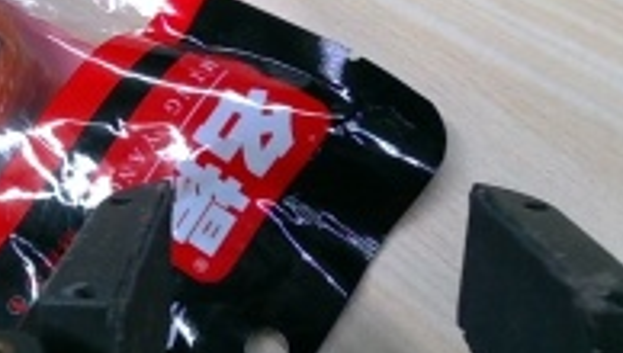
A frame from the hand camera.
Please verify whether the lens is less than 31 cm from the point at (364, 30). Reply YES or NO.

YES

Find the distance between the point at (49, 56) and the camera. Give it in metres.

0.138

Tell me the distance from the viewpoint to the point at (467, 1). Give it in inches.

6.4

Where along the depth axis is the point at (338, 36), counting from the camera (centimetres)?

16.1

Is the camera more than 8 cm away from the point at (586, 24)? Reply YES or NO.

YES

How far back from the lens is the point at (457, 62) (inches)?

6.2

